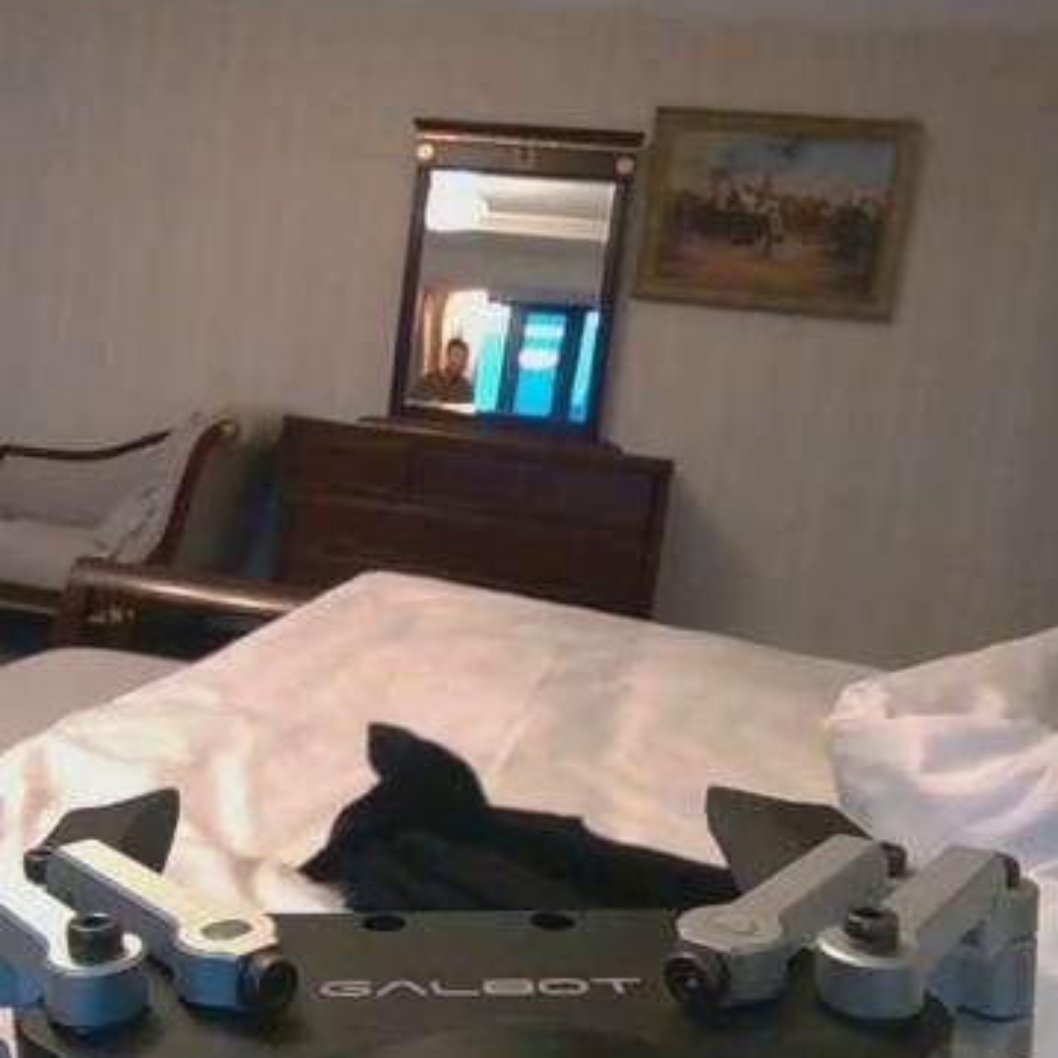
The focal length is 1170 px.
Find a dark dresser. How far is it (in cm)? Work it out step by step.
Location: (537, 517)
Opposite edges: (280, 497), (661, 531)
Size in pixels = sqrt((661 - 280)^2 + (531 - 497)^2) = 383 px
Physical size ≈ 112.1 cm
Depth = focal length * physical size / size in pixels = 1170 * 112.1 / 383 = 342.4 cm
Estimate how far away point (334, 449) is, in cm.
346.3
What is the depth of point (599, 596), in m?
3.34
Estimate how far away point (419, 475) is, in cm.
341.4
